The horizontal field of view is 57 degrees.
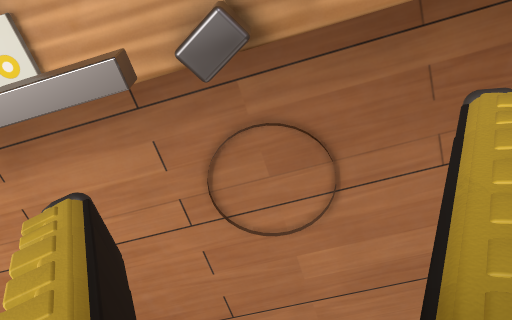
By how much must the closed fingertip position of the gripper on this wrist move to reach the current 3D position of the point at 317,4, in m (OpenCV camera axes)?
(0.075, -0.212, 0.479)

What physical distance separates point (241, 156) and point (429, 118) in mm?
617

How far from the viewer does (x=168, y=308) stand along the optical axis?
1920 millimetres

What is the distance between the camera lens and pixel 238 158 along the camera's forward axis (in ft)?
5.192

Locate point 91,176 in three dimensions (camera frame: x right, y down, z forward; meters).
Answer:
(-0.570, 0.057, 1.632)

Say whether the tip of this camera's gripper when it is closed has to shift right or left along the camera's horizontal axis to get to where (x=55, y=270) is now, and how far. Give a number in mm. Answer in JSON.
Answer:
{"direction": "left", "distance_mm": 51}

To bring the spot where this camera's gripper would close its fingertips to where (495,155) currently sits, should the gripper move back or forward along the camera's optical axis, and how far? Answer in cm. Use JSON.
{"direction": "back", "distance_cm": 4.5}

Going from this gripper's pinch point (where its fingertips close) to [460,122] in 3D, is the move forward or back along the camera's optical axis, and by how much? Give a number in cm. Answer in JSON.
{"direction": "back", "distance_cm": 2.5}

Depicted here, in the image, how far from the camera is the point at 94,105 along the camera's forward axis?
1506mm

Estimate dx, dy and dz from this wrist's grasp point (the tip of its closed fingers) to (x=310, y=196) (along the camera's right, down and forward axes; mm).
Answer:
(185, 120, 1506)

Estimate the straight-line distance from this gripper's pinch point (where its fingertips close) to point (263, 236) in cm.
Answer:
161.7

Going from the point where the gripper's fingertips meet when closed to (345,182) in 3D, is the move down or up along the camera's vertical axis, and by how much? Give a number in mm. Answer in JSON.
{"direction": "down", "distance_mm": 69}

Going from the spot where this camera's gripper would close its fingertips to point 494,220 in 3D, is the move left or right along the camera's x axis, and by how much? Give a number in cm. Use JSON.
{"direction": "right", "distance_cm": 3.4}

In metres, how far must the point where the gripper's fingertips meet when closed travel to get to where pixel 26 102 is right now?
0.338

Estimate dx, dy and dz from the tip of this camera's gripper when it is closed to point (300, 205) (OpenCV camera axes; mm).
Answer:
(152, 153, 1525)

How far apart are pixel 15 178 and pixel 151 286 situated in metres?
0.648

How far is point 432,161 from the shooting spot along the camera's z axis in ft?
5.144

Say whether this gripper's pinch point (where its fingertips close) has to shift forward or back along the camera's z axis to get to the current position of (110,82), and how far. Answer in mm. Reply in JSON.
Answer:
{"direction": "forward", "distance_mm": 254}

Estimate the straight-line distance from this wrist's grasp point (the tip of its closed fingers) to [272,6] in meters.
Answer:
0.526

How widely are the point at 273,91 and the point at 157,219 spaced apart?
2.110ft
